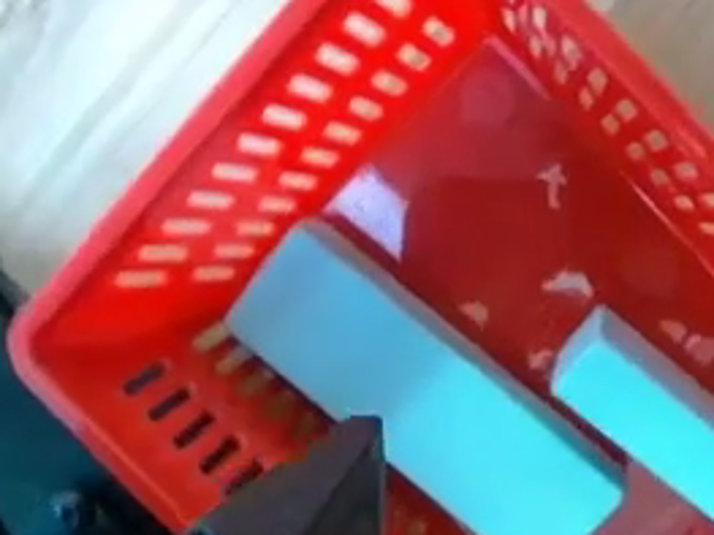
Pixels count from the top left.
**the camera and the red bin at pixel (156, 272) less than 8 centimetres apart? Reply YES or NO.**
NO

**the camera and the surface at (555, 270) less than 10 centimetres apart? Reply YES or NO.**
NO

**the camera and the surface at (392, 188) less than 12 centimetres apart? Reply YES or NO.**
NO

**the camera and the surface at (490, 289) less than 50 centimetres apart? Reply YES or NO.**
YES

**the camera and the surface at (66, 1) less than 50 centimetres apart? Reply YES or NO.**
YES

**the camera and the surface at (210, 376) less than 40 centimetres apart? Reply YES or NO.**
YES

